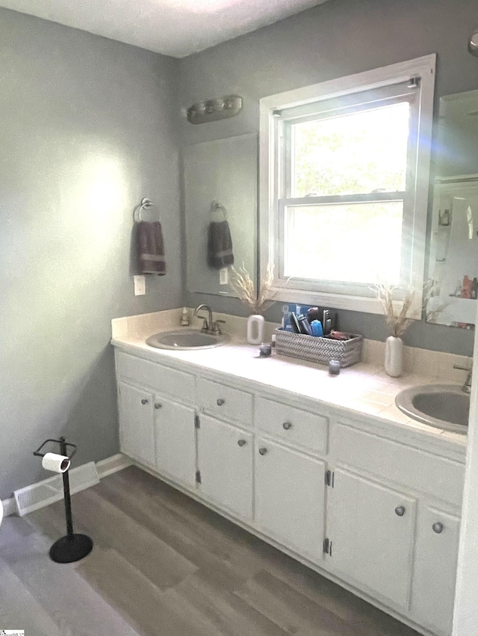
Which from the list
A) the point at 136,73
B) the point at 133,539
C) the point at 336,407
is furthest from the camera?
the point at 136,73

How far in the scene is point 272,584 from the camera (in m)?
2.09

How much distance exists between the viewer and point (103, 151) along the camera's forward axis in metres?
2.77

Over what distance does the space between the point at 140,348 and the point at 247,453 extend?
2.85 feet

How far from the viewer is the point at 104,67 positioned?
107 inches

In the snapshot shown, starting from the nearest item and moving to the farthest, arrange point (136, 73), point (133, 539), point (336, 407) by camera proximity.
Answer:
1. point (336, 407)
2. point (133, 539)
3. point (136, 73)

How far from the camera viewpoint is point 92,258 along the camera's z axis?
9.18 ft

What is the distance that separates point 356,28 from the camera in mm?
2252

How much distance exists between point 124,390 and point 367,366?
4.62 feet

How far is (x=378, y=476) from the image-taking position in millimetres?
1812

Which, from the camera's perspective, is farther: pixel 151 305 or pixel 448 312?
pixel 151 305

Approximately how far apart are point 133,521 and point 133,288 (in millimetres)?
1312

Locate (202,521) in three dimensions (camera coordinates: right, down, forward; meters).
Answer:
(-0.19, 1.03, 2.53)

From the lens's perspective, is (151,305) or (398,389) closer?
(398,389)

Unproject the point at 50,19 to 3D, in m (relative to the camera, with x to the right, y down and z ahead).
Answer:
(-0.93, -1.47, 2.47)

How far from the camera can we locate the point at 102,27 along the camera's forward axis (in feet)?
8.45

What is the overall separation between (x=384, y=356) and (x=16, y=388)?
1849 millimetres

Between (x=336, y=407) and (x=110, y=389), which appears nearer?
(x=336, y=407)

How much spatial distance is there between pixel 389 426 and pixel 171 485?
1.51m

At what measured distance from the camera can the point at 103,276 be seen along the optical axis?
9.40 ft

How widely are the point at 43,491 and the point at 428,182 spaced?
2.45 meters

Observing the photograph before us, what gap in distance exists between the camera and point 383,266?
2403 mm

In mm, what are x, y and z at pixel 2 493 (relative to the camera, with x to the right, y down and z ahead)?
(-1217, 904, 2580)
